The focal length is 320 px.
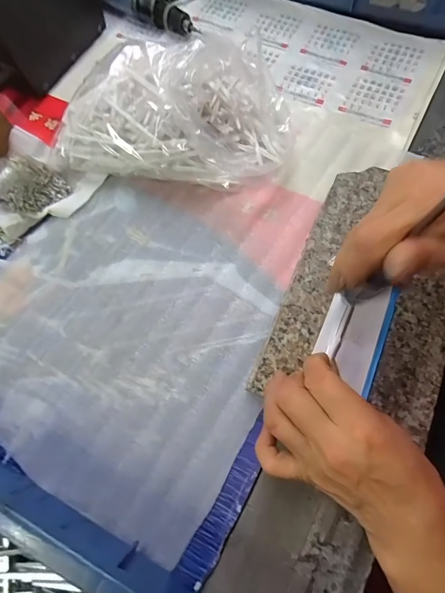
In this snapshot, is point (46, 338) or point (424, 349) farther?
point (46, 338)

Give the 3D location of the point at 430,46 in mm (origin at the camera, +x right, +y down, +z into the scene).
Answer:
(257, -308, 390)

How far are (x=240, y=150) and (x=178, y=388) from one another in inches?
10.20

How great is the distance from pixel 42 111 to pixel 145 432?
421 millimetres

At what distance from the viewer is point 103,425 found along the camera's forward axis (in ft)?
0.931

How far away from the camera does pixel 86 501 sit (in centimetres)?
26.4

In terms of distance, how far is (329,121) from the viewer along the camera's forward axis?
37.0cm

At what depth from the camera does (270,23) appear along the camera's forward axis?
1.438 feet

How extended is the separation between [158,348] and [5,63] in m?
0.394

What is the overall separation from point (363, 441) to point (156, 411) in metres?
0.176

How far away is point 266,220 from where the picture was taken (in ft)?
1.100

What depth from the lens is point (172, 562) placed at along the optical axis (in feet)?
0.801

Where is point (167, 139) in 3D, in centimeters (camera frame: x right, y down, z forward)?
(-5.3, -15.2, 31.5)

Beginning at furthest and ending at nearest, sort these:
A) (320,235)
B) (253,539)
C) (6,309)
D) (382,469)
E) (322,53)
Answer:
1. (322,53)
2. (6,309)
3. (320,235)
4. (253,539)
5. (382,469)

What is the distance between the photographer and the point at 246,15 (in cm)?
44.8

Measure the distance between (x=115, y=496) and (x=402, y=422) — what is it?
0.768 feet

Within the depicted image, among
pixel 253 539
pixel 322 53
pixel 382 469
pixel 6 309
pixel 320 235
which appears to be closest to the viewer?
pixel 382 469

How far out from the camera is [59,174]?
1.221ft

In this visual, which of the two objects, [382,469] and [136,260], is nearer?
[382,469]

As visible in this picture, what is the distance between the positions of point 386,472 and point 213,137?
1.144 ft

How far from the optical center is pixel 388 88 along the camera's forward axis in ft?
1.242

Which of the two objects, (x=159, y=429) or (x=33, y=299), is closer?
(x=159, y=429)

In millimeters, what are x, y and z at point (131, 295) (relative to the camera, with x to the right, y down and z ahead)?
(-91, 0, 324)
